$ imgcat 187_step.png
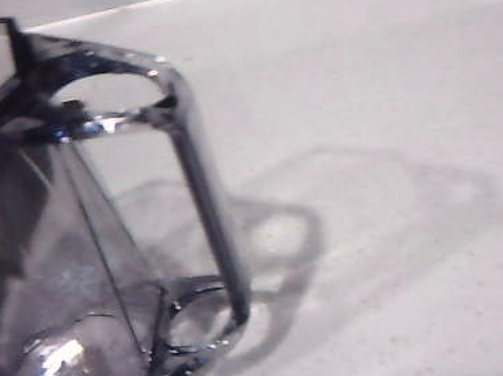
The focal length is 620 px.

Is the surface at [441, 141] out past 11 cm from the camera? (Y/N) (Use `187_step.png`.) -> Y
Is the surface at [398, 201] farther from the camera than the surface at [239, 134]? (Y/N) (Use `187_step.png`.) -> N
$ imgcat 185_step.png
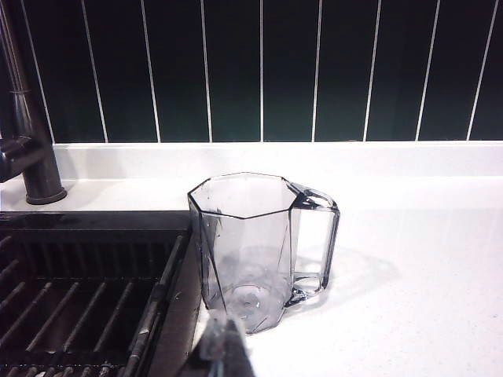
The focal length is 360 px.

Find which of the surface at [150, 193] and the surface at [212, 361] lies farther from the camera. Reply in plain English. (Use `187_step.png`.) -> the surface at [150, 193]
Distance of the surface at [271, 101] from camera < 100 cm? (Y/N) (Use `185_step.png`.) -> Y
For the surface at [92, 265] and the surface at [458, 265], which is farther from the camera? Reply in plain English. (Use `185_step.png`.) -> The surface at [92, 265], I'd say.
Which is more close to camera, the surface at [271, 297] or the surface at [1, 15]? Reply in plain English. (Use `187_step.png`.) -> It looks like the surface at [271, 297] is nearer.
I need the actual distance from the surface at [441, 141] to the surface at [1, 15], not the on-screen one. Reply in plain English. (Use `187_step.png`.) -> Estimated: 31.4 cm.
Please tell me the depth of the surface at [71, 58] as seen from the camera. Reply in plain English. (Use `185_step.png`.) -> Somewhere near 49.1 cm.
